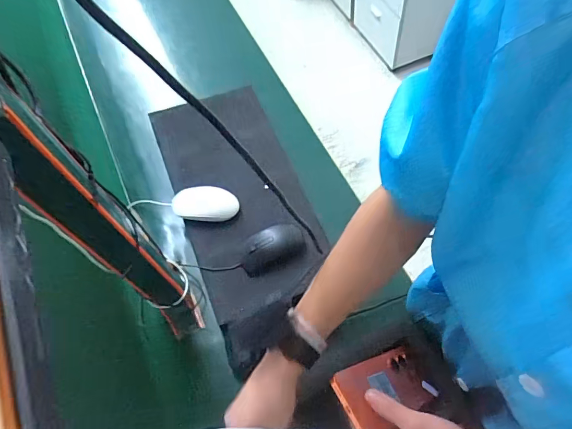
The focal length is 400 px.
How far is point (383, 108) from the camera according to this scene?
1.77 m

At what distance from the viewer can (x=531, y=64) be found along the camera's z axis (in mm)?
214

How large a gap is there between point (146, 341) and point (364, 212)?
40.8cm

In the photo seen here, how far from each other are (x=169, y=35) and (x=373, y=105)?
1.02m

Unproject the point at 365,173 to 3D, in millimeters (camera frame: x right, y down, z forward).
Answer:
(320, -160, 1598)

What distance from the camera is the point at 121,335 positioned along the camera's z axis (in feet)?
2.00

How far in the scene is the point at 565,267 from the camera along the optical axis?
0.23 meters

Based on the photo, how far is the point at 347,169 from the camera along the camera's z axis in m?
1.65

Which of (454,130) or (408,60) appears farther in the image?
(408,60)

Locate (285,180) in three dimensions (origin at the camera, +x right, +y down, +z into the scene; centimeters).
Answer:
(0.1, -6.1, 75.3)

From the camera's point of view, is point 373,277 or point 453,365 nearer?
point 373,277

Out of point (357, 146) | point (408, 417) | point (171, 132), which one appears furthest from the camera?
point (357, 146)

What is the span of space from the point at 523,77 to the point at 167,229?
643mm

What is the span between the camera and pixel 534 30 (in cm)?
20.3

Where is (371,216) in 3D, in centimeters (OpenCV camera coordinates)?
(8.9, 0.3, 40.6)

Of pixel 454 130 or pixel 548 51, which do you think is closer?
pixel 548 51

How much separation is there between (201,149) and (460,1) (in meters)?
0.62

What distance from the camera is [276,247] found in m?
0.65

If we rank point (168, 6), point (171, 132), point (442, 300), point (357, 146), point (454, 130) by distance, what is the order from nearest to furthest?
1. point (454, 130)
2. point (442, 300)
3. point (171, 132)
4. point (168, 6)
5. point (357, 146)

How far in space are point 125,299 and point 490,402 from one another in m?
0.52

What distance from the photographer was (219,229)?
2.360 feet

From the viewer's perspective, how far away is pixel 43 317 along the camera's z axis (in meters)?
0.57

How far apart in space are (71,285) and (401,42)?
1672mm
